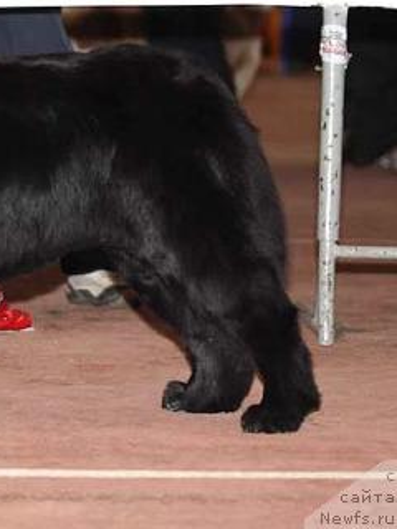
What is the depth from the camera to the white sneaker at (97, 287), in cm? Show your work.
Edges: (66, 293), (119, 285)
Real span across the line of sight ≈ 15.5 cm
Apparent span = √((119 - 66)² + (293 - 285)²) = 54 px
Focal length ≈ 3410 px
Depth = focal length · real span / apparent span = 3410 · 15.5 / 54 = 978.8 cm
